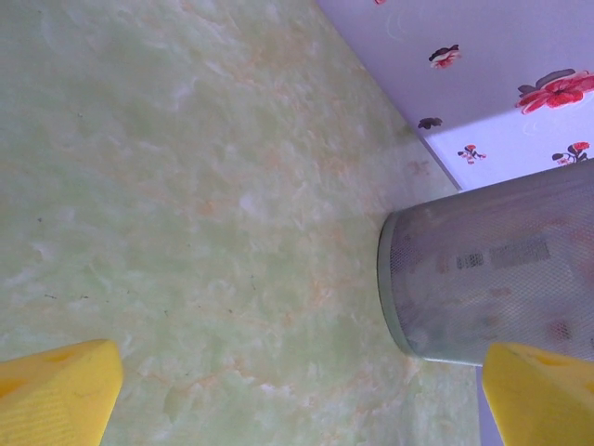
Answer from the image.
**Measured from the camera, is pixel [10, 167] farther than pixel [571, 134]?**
no

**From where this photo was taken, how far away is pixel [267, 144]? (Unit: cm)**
34.0 cm

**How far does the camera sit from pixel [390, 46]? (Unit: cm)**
52.6 cm

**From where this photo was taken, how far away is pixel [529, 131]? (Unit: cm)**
65.9 cm

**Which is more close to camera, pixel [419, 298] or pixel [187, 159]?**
pixel [187, 159]

